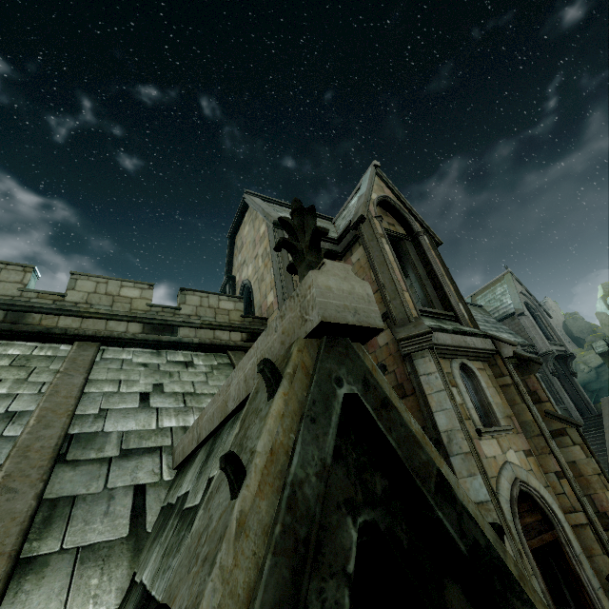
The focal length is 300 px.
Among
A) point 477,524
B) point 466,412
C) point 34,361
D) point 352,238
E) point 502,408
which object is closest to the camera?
point 477,524

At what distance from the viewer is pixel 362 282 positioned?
1926mm

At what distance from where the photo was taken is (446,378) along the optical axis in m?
7.86

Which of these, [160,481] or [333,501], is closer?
[333,501]

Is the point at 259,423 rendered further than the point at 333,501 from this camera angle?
Yes

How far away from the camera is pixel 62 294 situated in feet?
27.8

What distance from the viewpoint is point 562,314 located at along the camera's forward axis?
65562mm

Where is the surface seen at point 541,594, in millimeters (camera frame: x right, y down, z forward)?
(4830, 5895, 6195)

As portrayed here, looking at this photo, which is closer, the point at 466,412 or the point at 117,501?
the point at 117,501

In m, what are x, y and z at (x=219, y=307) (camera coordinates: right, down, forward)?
(-2.99, 0.12, 10.70)

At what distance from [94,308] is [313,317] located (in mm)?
9141

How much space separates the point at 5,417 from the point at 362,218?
10.7 meters

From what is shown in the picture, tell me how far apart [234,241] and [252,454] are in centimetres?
1692

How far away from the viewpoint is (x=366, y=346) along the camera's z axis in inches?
413

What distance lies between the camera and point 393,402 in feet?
5.76

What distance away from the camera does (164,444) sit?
5531 millimetres

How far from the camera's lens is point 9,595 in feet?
10.1

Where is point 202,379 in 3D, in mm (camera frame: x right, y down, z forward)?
(-2727, 1991, 8117)

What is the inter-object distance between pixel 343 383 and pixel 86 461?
208 inches

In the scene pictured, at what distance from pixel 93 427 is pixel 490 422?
32.0 feet

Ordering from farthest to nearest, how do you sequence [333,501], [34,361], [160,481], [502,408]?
[502,408], [34,361], [160,481], [333,501]

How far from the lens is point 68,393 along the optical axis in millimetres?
6055

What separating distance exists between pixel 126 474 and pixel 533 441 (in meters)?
10.3
